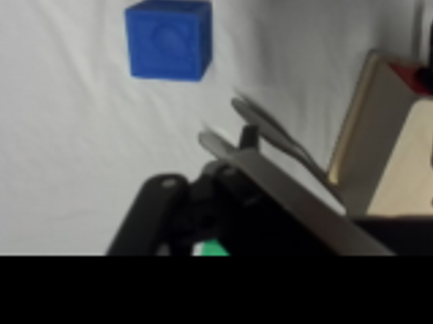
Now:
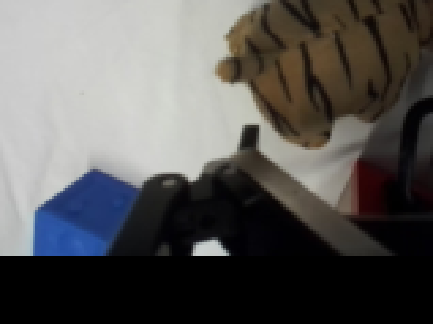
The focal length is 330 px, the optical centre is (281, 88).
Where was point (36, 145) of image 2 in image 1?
out of view
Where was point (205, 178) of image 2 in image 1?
on the gripper
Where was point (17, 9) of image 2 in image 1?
out of view
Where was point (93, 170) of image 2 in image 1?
out of view
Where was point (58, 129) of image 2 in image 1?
out of view
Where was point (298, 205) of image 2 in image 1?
on the gripper
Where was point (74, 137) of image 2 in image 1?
out of view
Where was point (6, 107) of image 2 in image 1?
out of view
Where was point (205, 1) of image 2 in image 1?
out of view
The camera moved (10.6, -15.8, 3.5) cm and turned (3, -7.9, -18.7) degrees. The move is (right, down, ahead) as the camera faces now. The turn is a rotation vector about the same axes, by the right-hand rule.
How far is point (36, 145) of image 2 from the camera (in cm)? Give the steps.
Match in image 1: out of view, so can't triangulate
Depth ≈ 27.1 cm
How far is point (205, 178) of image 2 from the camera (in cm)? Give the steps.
Match in image 1: it moves with the camera, so can't triangulate
Depth ≈ 10.9 cm
